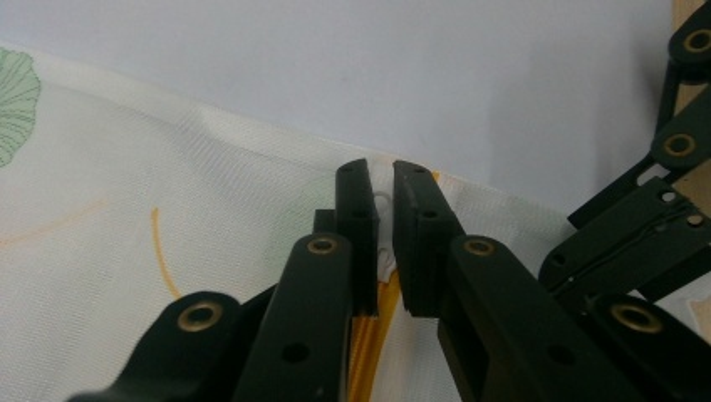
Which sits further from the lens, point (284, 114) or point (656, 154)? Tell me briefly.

Point (284, 114), by depth.

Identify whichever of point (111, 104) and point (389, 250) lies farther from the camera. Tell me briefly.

Point (111, 104) is more distant.

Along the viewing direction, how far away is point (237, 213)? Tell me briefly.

It's roughly 0.112 m from the lens.

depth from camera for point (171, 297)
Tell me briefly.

0.102 m from the camera.

